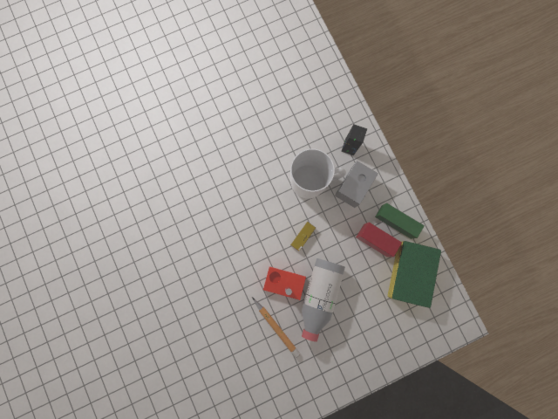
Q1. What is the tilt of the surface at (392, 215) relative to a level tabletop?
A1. 1°

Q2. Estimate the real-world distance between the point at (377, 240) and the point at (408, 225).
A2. 6.9 cm

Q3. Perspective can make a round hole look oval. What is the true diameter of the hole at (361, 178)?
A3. 1.6 cm

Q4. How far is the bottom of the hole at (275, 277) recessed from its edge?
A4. 1.1 cm

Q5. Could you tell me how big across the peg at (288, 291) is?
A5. 1.1 cm

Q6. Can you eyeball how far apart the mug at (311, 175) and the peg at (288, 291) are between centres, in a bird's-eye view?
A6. 21.5 cm

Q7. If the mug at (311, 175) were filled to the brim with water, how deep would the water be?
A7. 9.7 cm

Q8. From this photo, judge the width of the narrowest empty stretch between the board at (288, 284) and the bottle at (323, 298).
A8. 0.8 cm

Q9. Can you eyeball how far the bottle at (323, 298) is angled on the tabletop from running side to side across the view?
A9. 73°

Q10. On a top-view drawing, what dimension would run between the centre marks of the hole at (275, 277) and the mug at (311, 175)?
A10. 19.9 cm

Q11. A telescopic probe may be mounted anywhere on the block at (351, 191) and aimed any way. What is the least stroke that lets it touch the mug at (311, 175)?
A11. 0.5 cm

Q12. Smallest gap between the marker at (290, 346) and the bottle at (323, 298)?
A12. 2.7 cm

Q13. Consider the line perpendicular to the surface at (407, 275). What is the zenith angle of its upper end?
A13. 0°

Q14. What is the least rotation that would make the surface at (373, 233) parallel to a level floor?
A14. 0°

